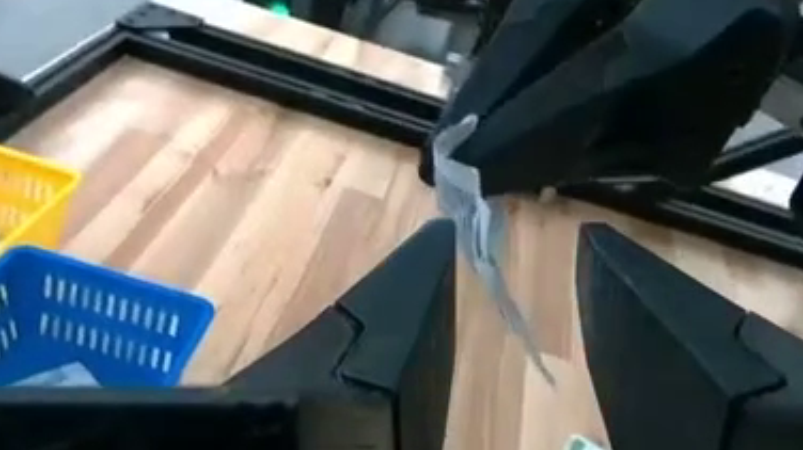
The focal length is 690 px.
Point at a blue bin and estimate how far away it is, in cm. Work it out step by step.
Position in the image: (52, 312)
Opposite edges: (35, 248), (36, 371)
Size in the image = sqrt((36 - 35)^2 + (371 - 248)^2) = 123 px
True size ≈ 6.7 cm
Distance from the camera = focal length * true size / size in the image = 690 * 6.7 / 123 = 37.6 cm
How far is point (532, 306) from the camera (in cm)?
51.7
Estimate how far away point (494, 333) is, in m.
0.48
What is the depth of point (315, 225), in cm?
52.6
